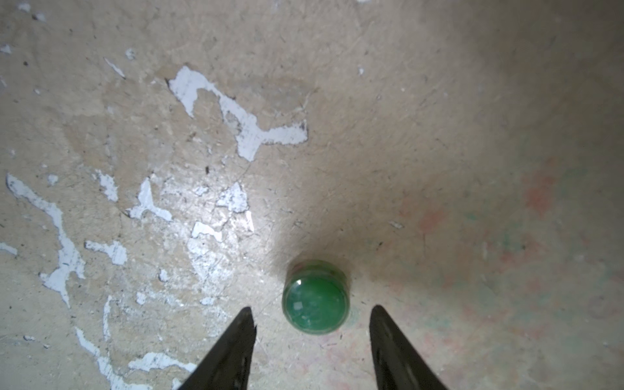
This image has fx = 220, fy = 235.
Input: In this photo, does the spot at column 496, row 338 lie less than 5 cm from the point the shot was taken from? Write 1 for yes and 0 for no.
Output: 0
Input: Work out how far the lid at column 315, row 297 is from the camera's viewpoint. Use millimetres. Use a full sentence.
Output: From the lens, the lid at column 315, row 297 is about 102 mm away.
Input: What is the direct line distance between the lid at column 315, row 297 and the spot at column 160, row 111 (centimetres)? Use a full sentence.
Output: The distance from the lid at column 315, row 297 to the spot at column 160, row 111 is 10.6 cm.
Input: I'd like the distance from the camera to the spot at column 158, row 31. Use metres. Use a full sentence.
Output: Measured from the camera, the spot at column 158, row 31 is 0.090 m away.
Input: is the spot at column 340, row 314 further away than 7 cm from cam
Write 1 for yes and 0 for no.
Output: 1
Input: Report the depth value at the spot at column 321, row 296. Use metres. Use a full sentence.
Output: From the viewpoint of this photo, the spot at column 321, row 296 is 0.102 m away.
